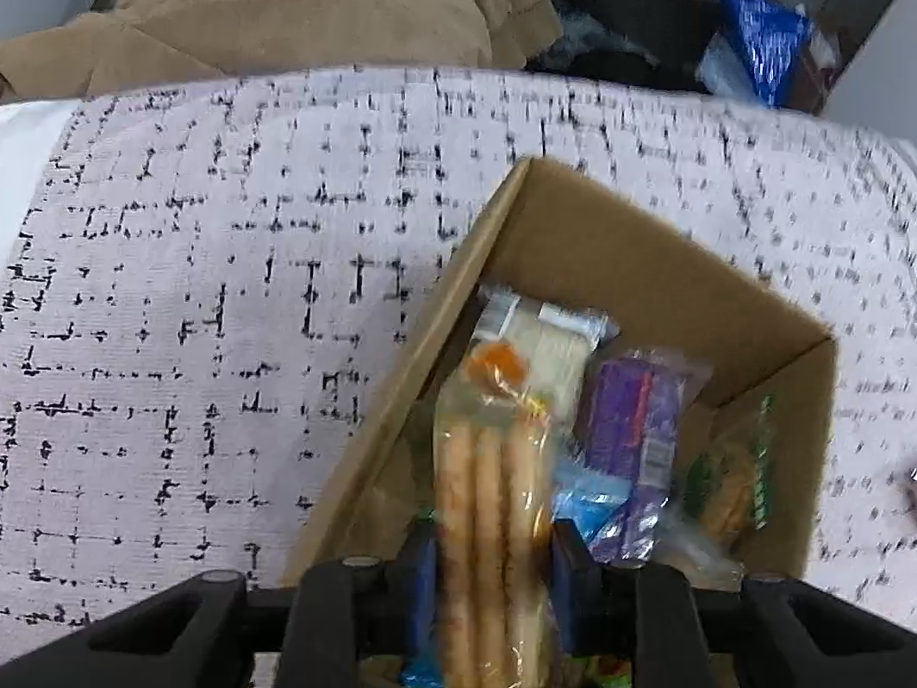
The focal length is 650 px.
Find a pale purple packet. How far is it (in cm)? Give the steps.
Pixel: (635, 395)
Opposite edges: (585, 452), (672, 466)
Span in pixels = sqrt((672 - 585)^2 + (466 - 452)^2) = 88 px
True span ≈ 3.8 cm
Distance from the camera = focal length * true span / span in pixels = 650 * 3.8 / 88 = 28.1 cm
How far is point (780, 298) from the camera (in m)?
0.243
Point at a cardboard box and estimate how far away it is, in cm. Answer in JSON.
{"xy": [554, 235], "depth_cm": 26.5}
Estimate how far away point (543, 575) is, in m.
0.135
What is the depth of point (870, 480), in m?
0.318
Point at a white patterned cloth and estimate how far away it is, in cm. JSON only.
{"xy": [228, 259], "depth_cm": 29.7}
